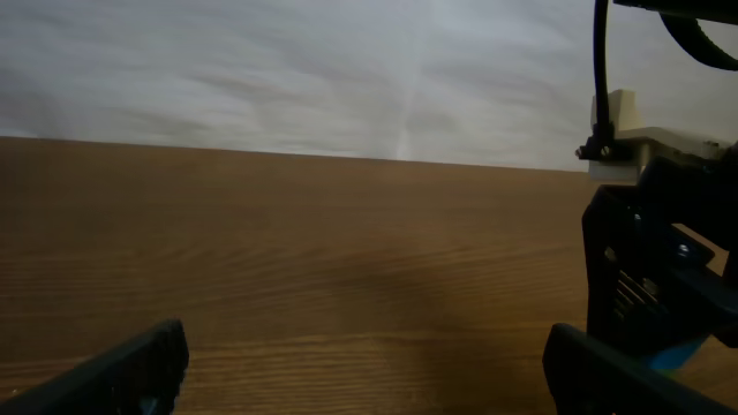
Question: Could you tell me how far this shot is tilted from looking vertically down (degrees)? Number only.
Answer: 61

